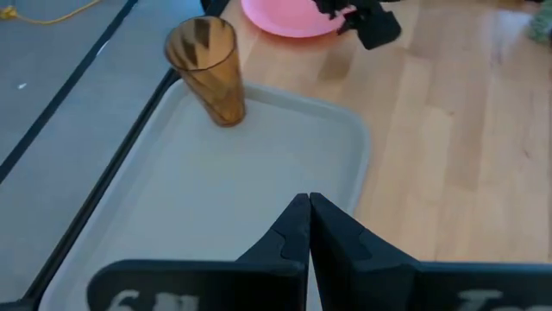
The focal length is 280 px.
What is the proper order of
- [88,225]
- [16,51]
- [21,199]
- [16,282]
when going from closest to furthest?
[88,225]
[16,282]
[21,199]
[16,51]

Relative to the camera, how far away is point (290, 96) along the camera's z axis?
481 mm

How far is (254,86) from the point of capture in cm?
49.3

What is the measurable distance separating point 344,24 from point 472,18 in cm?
29.0

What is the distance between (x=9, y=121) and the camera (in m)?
1.504

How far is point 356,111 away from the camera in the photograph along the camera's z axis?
18.83 inches

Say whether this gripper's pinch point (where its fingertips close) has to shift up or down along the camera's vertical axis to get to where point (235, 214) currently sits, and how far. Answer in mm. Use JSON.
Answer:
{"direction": "down", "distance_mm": 64}

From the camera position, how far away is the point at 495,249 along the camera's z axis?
37.9 cm

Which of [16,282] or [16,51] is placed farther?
[16,51]

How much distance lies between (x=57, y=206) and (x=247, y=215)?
133.7 centimetres

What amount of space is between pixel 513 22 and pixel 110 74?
5.917 ft

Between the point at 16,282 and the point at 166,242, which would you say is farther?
the point at 16,282

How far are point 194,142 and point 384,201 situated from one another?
316 millimetres

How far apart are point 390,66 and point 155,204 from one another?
471 mm

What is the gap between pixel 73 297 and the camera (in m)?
0.376

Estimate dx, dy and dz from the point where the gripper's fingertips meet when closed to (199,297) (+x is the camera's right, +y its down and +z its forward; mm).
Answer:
(-21, -1, -73)

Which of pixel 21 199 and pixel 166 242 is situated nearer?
pixel 166 242

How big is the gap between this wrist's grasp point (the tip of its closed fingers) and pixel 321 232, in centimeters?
2.8

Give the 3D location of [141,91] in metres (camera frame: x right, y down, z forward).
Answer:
(-0.767, -0.377, 1.549)

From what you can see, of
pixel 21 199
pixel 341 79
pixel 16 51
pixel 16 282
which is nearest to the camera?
pixel 341 79

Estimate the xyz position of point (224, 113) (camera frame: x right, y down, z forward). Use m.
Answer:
(-0.085, -0.071, 0.439)

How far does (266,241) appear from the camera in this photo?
0.222 ft

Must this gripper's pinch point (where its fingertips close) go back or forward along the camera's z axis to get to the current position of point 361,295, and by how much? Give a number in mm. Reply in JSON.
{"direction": "back", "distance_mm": 56}

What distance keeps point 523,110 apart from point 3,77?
7.760 feet

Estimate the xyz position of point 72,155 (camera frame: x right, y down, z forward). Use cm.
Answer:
(-104.6, -1.9, 140.6)

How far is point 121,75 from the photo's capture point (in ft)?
5.263

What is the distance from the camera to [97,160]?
1.385 metres
